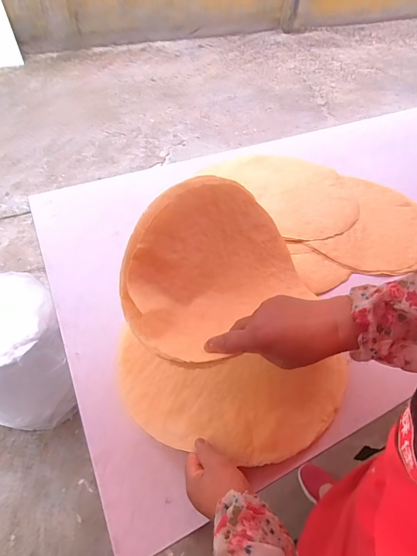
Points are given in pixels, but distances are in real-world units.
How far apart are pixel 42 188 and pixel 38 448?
5.623ft

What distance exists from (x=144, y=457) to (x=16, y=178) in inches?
96.08

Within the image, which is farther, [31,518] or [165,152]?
[165,152]

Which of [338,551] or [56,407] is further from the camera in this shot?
[56,407]

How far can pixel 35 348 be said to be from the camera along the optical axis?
2.879ft

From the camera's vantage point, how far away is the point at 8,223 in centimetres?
200.4

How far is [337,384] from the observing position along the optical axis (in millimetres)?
528

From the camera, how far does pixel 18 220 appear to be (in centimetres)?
202.6

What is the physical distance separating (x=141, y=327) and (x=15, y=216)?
2.06m

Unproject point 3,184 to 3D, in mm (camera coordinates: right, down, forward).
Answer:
(-1437, -657, 2287)

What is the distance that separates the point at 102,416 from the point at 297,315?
34.7cm

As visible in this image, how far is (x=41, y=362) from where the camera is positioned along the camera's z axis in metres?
0.90

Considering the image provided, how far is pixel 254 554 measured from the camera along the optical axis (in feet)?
0.96

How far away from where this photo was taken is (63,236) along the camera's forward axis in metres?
0.75

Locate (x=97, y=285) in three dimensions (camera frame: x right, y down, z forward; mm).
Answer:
(-223, 14, 654)

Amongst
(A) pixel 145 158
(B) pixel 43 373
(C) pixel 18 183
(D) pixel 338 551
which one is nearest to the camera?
(D) pixel 338 551

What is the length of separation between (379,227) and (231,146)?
2023mm

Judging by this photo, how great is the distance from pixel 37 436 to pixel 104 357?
89.0 cm

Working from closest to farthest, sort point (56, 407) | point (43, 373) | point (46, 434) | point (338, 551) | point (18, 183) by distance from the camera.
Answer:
1. point (338, 551)
2. point (43, 373)
3. point (56, 407)
4. point (46, 434)
5. point (18, 183)

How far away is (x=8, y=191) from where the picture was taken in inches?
87.40

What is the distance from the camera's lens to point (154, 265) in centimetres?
44.3

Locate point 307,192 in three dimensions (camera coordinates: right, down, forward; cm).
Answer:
(26.3, -22.7, 86.2)

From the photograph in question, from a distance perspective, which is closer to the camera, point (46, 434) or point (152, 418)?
point (152, 418)
